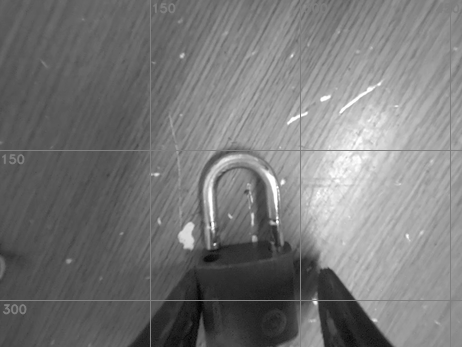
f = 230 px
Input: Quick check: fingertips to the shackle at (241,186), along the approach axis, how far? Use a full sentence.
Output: To be level with the shackle at (241,186), the gripper must still advance 18 mm.
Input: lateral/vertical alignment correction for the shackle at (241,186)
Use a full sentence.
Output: The horizontal and vertical correction to target the shackle at (241,186) is 6 mm left and 34 mm up.
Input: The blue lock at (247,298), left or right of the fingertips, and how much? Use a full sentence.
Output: The sideways correction needed to align the end effector with the blue lock at (247,298) is 4 mm left.
